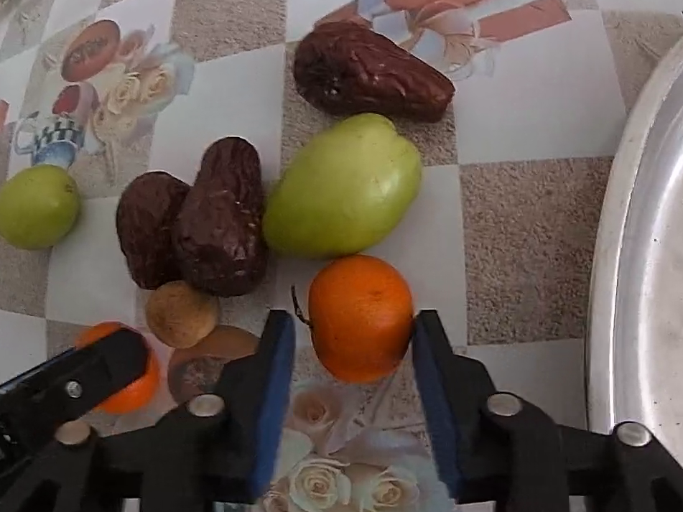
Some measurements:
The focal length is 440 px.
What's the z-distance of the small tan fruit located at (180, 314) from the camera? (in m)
0.141 m
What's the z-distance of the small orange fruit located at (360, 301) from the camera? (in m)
0.115 m
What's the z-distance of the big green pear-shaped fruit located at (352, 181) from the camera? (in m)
0.123 m
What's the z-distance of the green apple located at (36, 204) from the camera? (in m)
0.165 m
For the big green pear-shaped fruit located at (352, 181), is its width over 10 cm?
no
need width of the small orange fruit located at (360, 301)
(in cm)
2.9 cm
